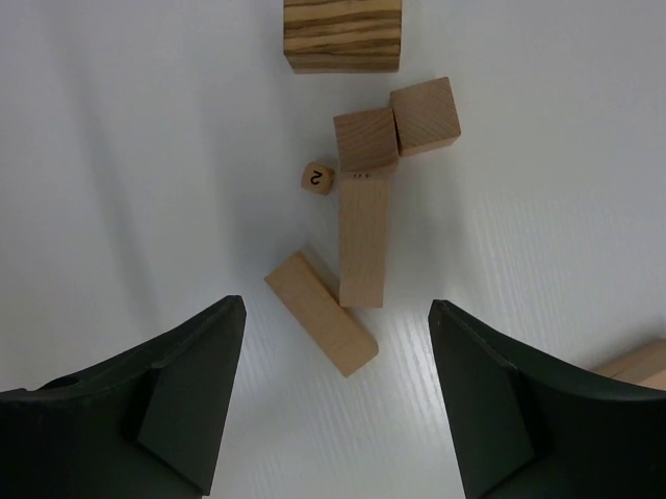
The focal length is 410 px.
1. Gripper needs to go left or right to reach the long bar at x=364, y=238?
right
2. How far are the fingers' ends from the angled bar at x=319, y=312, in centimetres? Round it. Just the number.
8
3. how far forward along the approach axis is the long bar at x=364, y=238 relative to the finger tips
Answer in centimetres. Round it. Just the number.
6
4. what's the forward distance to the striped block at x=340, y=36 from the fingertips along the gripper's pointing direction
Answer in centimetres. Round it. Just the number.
13
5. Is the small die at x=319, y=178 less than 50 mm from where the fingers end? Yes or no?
No
